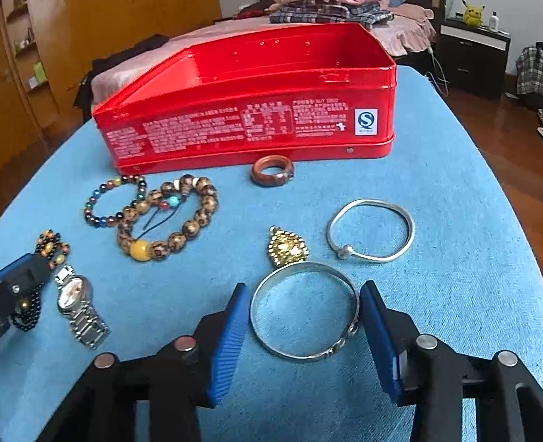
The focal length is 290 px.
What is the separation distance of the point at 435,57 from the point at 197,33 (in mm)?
1641

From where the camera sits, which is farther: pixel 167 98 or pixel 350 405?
pixel 167 98

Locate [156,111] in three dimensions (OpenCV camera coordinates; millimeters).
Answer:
(-86, -79, 186)

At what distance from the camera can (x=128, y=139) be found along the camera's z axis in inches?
8.23

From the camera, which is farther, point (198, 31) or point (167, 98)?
point (198, 31)

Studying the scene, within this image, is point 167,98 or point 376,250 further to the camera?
point 167,98

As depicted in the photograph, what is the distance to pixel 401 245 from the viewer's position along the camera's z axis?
0.447 feet

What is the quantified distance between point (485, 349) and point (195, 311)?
5.37 inches

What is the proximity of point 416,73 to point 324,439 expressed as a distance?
1.430ft

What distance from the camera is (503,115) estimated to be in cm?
118.2

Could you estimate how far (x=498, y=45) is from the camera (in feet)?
3.437

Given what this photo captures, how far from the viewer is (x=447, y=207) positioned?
0.485 ft

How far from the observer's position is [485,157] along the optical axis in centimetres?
93.7

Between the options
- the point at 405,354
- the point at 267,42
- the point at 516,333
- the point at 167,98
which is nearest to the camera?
the point at 405,354

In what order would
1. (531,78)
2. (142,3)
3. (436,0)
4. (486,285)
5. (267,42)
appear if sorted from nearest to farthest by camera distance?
(486,285), (267,42), (531,78), (436,0), (142,3)

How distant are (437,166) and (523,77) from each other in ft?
6.415

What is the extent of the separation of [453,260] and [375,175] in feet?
0.261

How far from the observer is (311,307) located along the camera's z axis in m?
0.124

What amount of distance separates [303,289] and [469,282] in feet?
0.271

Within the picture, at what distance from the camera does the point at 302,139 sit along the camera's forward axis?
0.190m

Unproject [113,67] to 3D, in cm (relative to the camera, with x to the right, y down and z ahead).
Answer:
(-97.8, -89.3, 133.5)

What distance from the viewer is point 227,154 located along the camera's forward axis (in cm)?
20.7

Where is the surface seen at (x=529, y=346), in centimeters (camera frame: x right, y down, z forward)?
(11.4, 5.9, 7.9)
